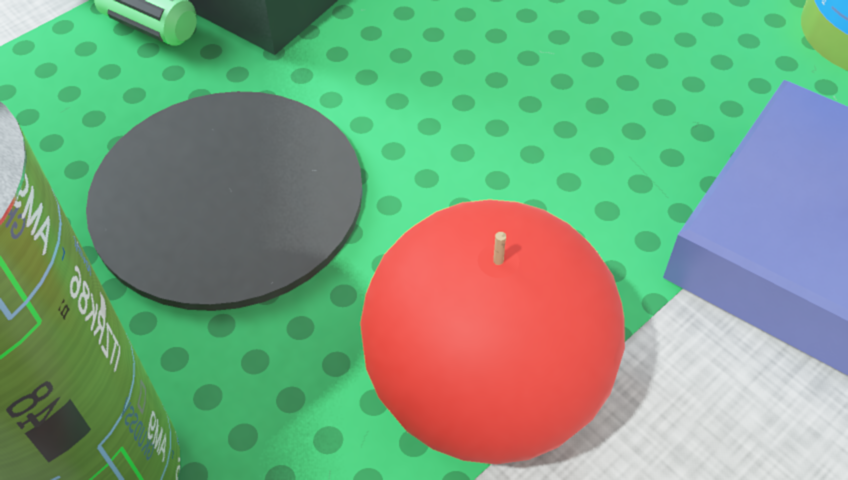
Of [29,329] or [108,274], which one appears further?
[108,274]

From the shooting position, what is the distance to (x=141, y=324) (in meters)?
0.296

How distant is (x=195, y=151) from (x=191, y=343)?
7.6 cm

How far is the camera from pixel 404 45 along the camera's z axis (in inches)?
14.58

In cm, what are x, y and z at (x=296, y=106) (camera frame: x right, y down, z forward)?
(-4.7, -4.9, 34.6)

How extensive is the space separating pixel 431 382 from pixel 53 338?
0.087m

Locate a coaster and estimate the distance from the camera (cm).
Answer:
(224, 200), 32.0 cm

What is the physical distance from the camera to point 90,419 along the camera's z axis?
20.4 centimetres

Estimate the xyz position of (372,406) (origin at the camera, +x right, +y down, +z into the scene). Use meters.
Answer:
(-0.015, 0.049, 0.278)

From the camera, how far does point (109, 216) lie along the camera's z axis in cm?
31.6

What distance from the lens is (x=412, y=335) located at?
0.228m

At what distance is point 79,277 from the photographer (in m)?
0.188

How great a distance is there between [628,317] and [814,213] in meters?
0.064

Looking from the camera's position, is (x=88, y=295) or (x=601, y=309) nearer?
(x=88, y=295)

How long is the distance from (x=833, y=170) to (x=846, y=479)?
95 mm

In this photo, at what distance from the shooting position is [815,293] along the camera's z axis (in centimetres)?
26.8

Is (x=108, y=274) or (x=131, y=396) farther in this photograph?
(x=108, y=274)

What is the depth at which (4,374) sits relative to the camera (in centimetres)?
17.5
